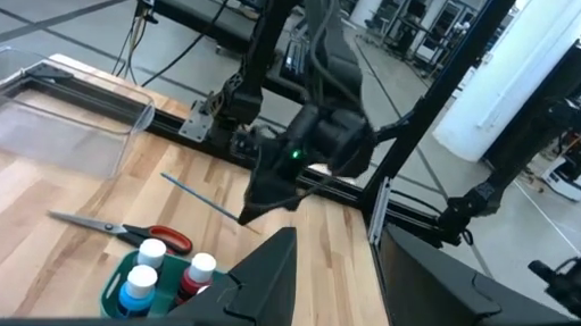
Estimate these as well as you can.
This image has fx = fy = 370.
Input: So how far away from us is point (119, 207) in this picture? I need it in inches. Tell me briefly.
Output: The range from the camera to point (119, 207) is 22 inches.
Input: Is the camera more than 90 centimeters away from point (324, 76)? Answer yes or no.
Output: No
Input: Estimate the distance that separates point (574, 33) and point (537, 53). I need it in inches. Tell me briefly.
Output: The segment joining point (574, 33) and point (537, 53) has a length of 16 inches.
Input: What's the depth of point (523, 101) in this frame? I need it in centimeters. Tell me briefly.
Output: In camera coordinates, point (523, 101) has a depth of 398 centimeters.
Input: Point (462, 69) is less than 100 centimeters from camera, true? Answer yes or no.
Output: Yes
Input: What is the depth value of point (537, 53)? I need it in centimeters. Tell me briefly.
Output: Point (537, 53) has a depth from the camera of 362 centimeters.
